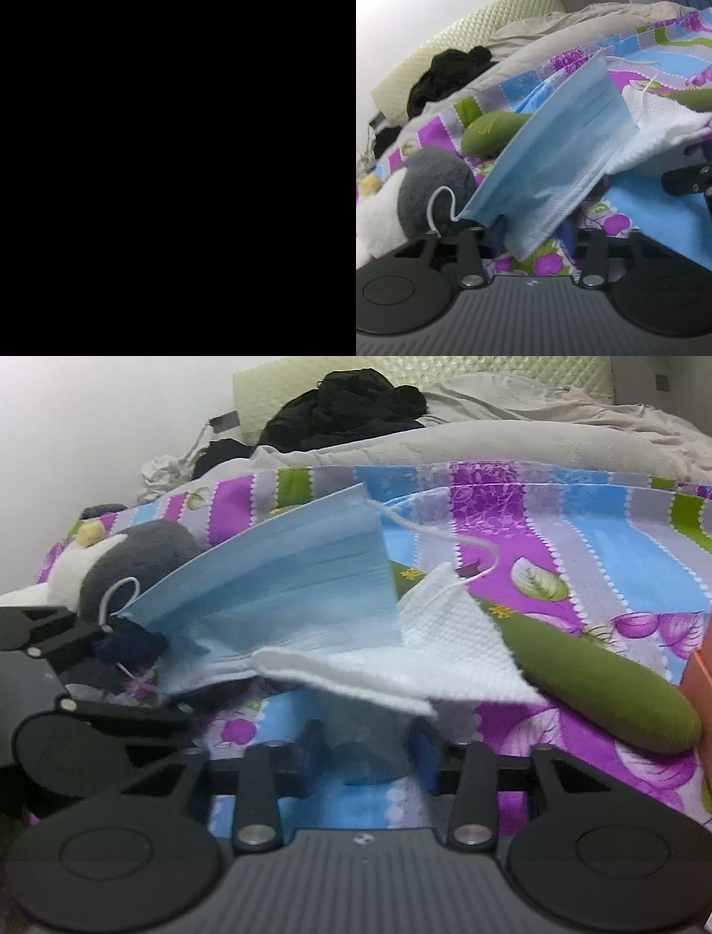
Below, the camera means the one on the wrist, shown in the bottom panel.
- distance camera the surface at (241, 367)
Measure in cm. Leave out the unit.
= 142.6
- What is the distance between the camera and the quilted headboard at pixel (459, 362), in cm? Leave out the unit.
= 123.4
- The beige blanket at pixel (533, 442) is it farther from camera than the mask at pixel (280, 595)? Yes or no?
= yes
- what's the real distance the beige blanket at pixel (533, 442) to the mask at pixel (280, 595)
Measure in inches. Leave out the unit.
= 14.7
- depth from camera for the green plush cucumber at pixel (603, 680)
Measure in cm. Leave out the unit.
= 14.2
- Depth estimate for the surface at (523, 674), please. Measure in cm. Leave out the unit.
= 17.4
